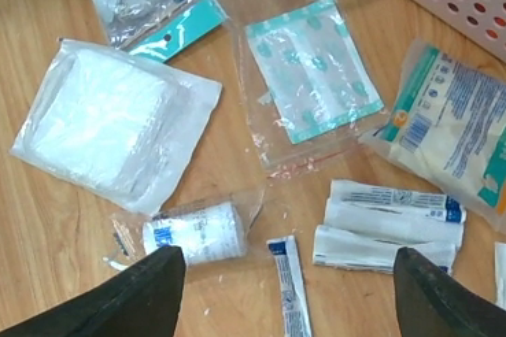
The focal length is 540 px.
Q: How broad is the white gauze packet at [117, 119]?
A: I'd say 104 millimetres.
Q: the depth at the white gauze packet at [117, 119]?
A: It's about 330 millimetres away.
